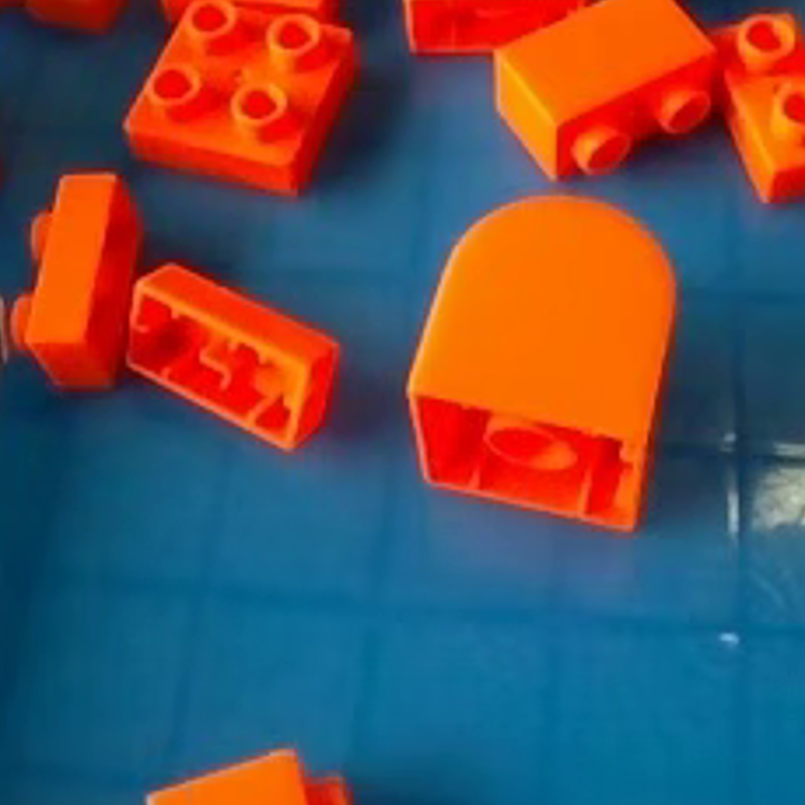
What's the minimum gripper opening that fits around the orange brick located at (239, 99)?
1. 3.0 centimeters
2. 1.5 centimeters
1
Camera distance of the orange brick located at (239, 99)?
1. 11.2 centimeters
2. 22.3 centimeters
2
